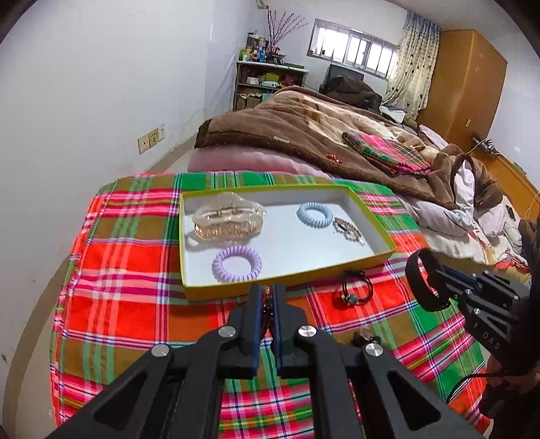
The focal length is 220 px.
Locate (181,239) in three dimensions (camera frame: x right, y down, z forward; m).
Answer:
(-0.098, 0.021, 0.227)

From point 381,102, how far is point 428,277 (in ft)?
8.662

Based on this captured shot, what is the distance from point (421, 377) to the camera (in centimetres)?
15.9

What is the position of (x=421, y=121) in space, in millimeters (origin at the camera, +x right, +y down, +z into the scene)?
(1794, -1191, 1930)

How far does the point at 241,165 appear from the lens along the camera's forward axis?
0.510m

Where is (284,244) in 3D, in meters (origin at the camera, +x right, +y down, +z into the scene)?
(0.019, 0.032, 0.285)

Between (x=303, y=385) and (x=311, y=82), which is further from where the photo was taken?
(x=311, y=82)

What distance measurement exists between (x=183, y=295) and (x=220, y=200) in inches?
4.97

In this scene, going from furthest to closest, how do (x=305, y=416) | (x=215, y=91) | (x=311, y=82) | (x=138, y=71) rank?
(x=311, y=82), (x=215, y=91), (x=138, y=71), (x=305, y=416)

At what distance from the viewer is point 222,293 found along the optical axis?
0.205 m

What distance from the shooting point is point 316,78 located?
7.010 feet

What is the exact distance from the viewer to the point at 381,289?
0.828 ft

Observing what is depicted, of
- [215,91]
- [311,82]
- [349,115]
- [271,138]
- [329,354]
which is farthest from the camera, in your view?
[311,82]

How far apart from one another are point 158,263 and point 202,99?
164.1 cm

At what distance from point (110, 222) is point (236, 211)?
0.634 feet

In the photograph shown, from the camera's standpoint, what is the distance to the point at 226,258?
253mm

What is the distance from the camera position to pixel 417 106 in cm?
190.0

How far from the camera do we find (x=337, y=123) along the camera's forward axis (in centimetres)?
90.4

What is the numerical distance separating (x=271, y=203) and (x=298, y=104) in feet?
2.627

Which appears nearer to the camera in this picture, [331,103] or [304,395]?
[304,395]

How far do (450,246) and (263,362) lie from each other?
0.745 meters

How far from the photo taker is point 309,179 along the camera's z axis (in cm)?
41.6
